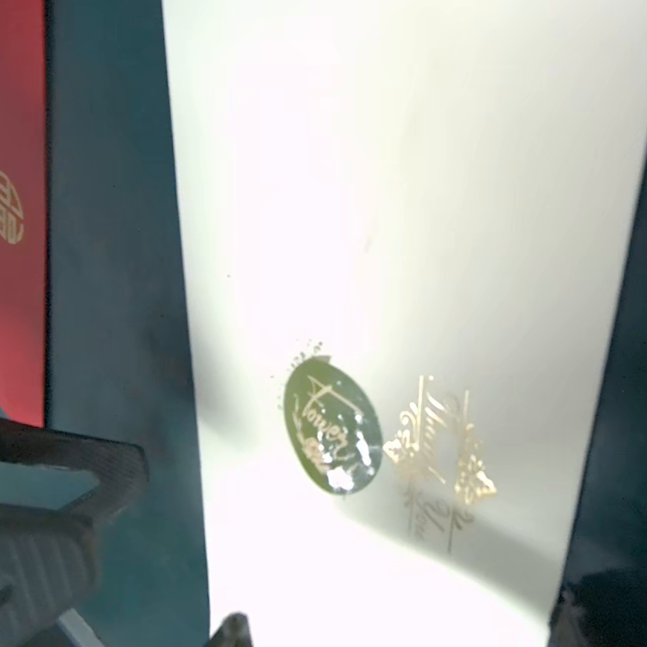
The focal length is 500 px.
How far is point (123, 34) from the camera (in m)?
0.13
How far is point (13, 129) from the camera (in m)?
0.17
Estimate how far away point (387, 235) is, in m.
0.10
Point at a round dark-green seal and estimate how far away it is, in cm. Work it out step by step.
Pixel: (332, 423)
Edges: (302, 362), (361, 488)
Size in the image = sqrt((361 - 302)**2 + (488 - 362)**2) = 139 px
Real size ~ 3.1 cm
Distance = focal length * real size / size in the image = 500 * 3.1 / 139 = 11.2 cm
